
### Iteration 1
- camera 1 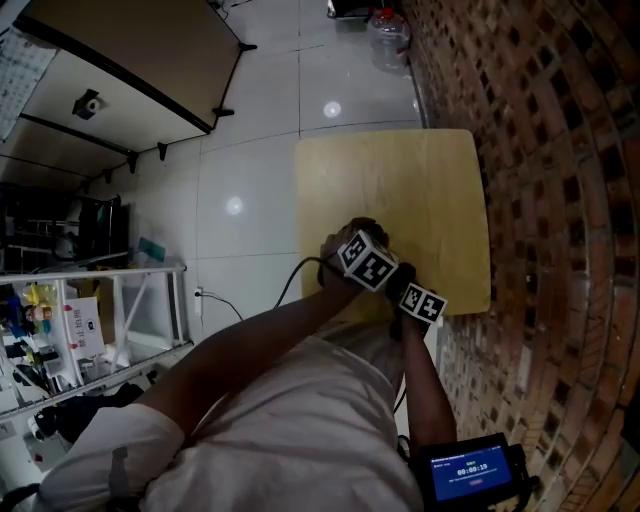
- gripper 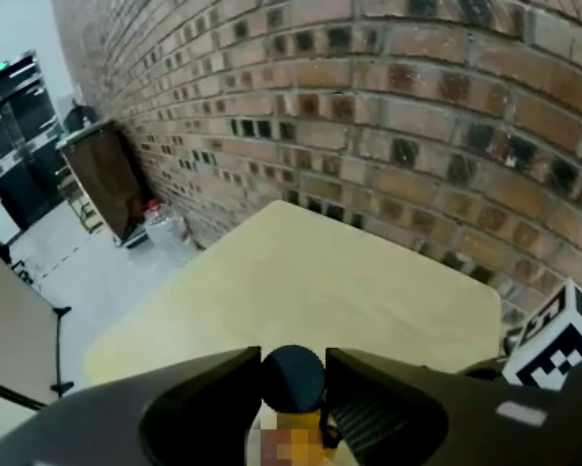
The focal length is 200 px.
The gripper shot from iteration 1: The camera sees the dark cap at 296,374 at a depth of 8.7 cm.

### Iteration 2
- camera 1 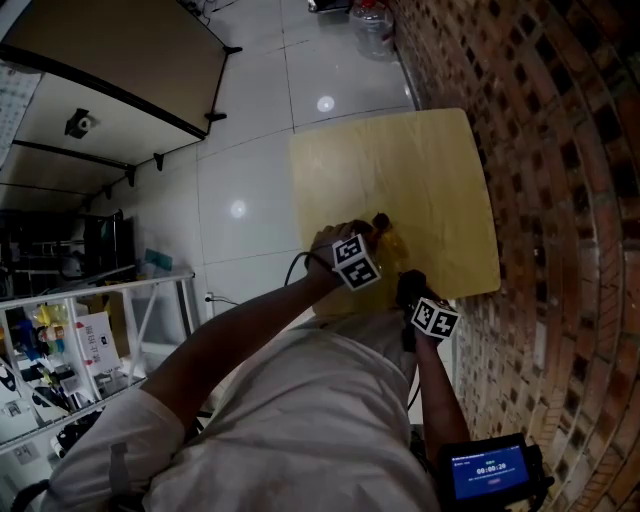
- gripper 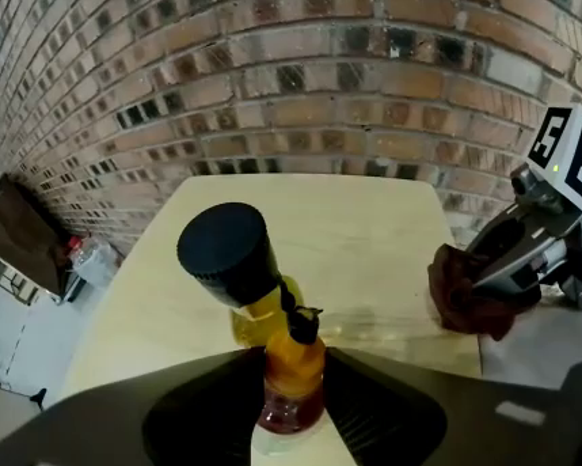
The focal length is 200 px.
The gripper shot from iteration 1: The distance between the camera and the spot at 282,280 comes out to 38.0 cm.
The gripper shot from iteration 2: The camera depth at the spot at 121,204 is 71.5 cm.
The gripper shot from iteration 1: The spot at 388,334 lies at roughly 28.1 cm from the camera.
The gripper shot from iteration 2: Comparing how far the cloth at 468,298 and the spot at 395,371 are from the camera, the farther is the cloth at 468,298.
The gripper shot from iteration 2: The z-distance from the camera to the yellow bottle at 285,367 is 8.8 cm.
